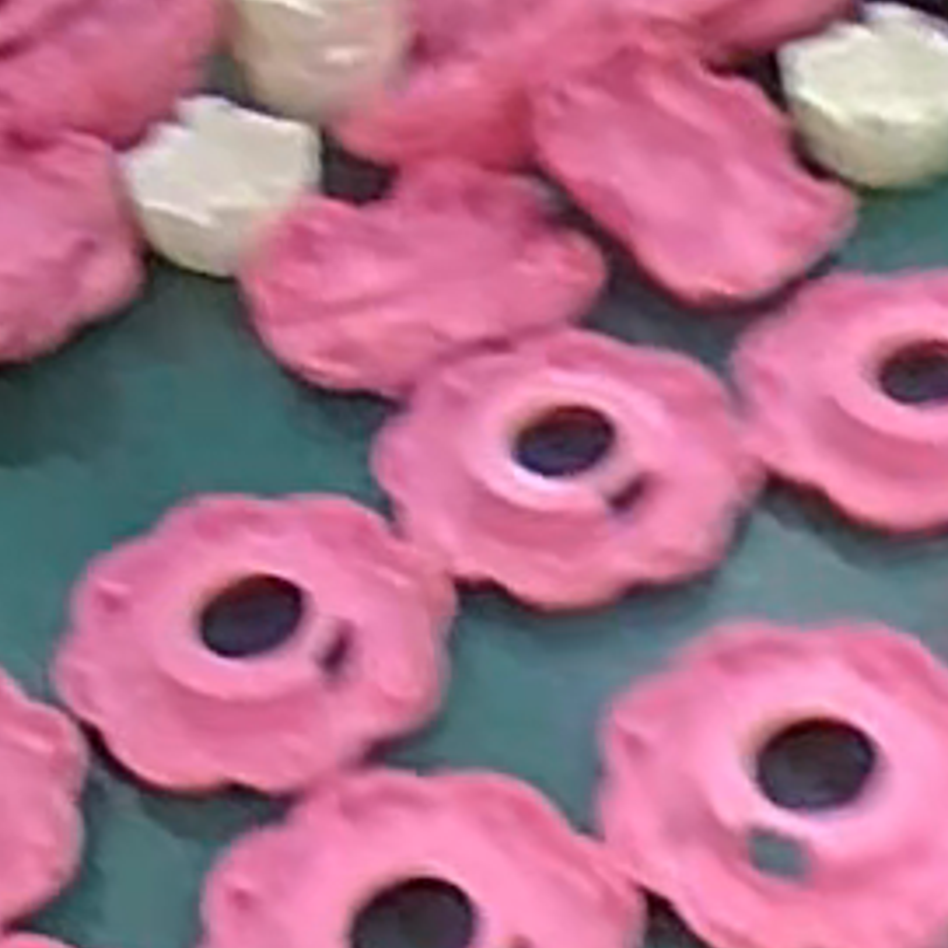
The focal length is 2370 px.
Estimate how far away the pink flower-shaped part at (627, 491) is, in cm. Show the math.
Endpoints: (374, 476), (763, 476)
True span ≈ 9.5 cm
Span in the image = 763 - 374 = 389 px
Distance = focal length * true span / span in the image = 2370 * 9.5 / 389 = 57.9 cm
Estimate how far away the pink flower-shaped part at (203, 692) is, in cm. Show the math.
Endpoints: (57, 648), (447, 648)
True span ≈ 9.0 cm
Span in the image = 447 - 57 = 390 px
Distance = focal length * true span / span in the image = 2370 * 9.0 / 390 = 54.7 cm
